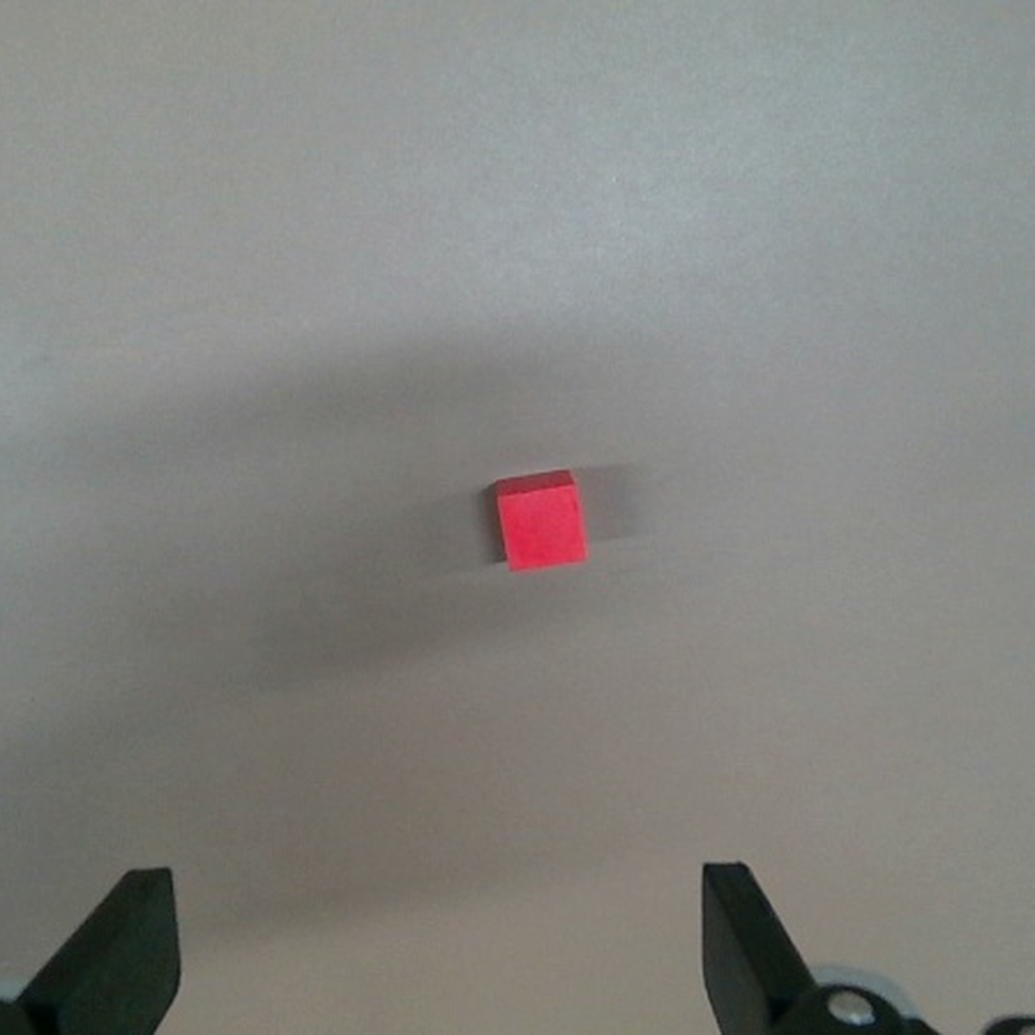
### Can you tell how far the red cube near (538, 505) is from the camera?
The camera is 394 mm from the red cube near (538, 505).

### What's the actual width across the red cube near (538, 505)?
Maybe 36 mm.

